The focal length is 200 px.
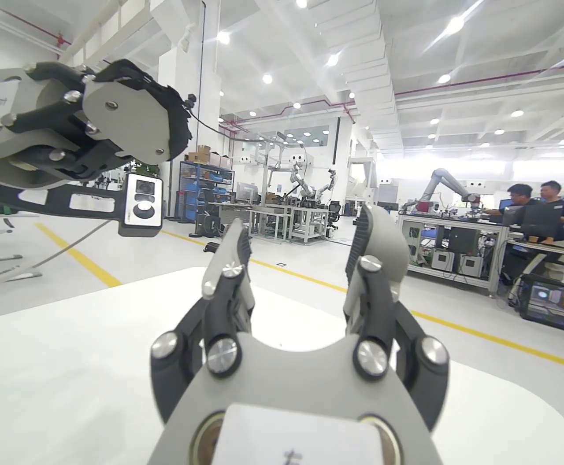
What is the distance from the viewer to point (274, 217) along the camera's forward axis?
459.6 centimetres

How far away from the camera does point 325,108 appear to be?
20.894ft

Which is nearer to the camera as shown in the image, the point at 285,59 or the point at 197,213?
the point at 197,213

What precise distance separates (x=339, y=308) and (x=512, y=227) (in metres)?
2.443

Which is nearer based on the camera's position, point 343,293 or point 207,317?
point 207,317

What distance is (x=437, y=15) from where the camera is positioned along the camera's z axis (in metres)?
3.264

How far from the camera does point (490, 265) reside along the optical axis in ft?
8.469

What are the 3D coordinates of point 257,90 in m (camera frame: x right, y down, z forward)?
(-1.220, -3.710, 5.704)

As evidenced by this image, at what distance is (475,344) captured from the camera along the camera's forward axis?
156.7cm

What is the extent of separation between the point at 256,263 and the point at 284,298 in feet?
7.605

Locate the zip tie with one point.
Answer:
(207, 127)

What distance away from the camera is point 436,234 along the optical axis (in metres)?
3.061

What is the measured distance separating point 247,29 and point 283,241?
4.554 m

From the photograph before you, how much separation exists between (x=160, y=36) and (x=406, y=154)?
7109 mm

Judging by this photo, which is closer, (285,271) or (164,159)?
(164,159)

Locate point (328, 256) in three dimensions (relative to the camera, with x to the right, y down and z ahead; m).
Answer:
(0.547, 0.701, 3.596)

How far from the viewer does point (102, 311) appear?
0.468 metres

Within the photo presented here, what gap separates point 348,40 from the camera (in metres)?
3.415
